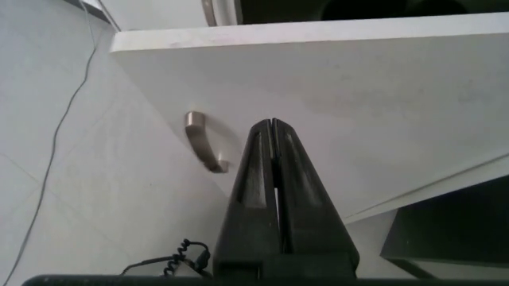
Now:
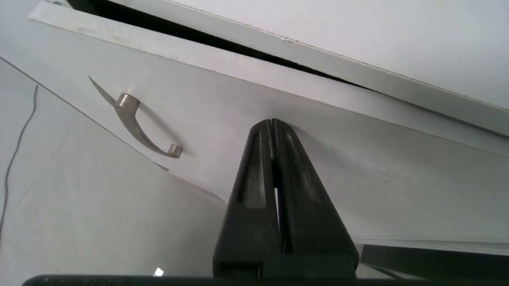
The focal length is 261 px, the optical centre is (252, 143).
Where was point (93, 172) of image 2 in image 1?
[131, 140]
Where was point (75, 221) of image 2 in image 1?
[110, 182]
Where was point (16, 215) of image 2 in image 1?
[59, 170]
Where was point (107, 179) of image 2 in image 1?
[143, 147]
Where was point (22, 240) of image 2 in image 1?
[62, 193]
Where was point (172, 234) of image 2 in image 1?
[197, 205]
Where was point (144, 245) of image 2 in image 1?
[170, 212]
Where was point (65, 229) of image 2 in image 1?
[100, 188]
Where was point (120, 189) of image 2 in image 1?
[154, 157]
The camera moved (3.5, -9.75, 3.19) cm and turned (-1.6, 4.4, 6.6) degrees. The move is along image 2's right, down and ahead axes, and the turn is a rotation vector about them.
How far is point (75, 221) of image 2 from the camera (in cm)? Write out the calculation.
Same point in image 1: (110, 182)
Lens distortion: small
Without the rotation = (110, 182) rotated by (1.6, -4.4, -6.6) degrees = (89, 194)
Disparity in y = 194 − 221 = -27 px
Pixels from centre = 194 − 143 = 51 px
Depth = (focal length × move down − pixels from centre × move ahead) ÷ disparity = (261 × (-9.75) − 51 × 3.19) ÷ (-27) = (-2544.75 − 162.69) ÷ (-27) = -2707.44 ÷ (-27) = 100.3 cm
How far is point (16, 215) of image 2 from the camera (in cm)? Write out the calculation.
Same point in image 1: (59, 170)
Lens distortion: small
Without the rotation = (59, 170) rotated by (1.6, -4.4, -6.6) degrees = (31, 189)
Disparity in y = 189 − 215 = -26 px
Pixels from centre = 189 − 143 = 46 px
Depth = (focal length × move down − pixels from centre × move ahead) ÷ disparity = (261 × (-9.75) − 46 × 3.19) ÷ (-26) = (-2544.75 − 146.74) ÷ (-26) = -2691.49 ÷ (-26) = 103.5 cm
